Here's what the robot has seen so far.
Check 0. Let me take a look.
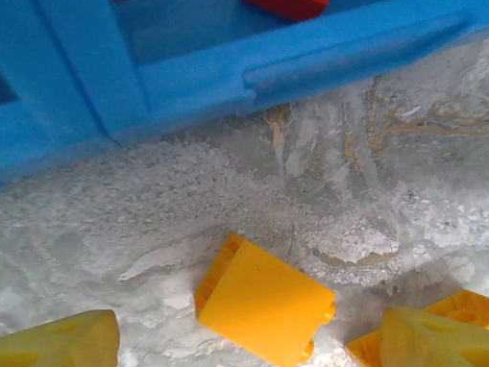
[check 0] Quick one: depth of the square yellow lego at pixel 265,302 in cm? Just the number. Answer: 12.6
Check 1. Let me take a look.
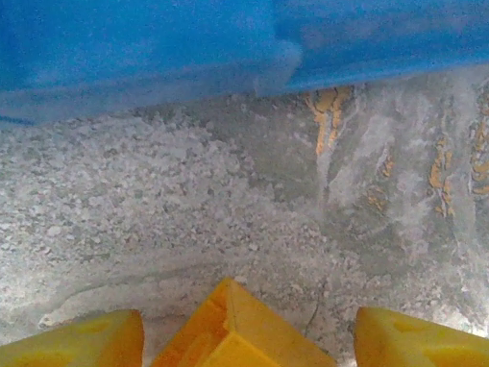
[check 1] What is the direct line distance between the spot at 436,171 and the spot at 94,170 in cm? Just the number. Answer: 8.9
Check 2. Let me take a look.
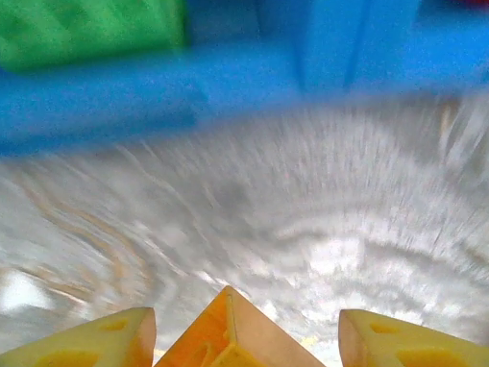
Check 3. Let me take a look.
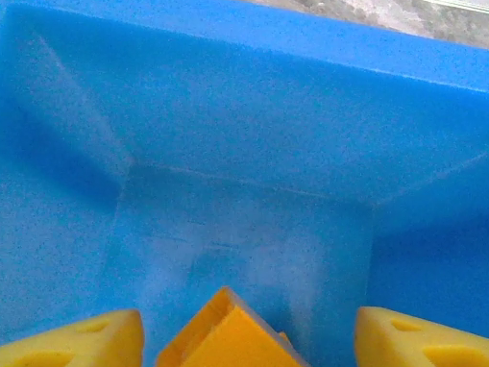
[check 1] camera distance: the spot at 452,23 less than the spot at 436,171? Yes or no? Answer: yes
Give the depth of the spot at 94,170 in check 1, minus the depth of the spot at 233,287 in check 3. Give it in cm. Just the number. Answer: -8.3
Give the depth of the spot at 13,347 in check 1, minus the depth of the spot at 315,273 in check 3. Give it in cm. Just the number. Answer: -11.0
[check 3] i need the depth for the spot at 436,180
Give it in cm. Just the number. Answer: 13.4
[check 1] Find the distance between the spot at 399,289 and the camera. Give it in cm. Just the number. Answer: 10.2
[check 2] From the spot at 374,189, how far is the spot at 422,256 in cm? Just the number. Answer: 3.5
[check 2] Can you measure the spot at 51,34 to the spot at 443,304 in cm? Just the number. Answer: 17.7
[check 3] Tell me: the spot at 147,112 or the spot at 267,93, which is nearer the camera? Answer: spot at 267,93
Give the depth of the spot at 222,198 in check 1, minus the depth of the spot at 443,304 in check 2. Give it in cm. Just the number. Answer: -6.6
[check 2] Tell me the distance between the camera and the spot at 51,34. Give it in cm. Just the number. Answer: 10.1
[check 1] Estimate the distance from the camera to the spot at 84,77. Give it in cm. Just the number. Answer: 3.9
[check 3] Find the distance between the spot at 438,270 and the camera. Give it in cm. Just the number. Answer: 12.9
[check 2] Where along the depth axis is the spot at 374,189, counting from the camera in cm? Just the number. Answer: 16.1
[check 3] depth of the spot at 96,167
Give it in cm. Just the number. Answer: 14.6
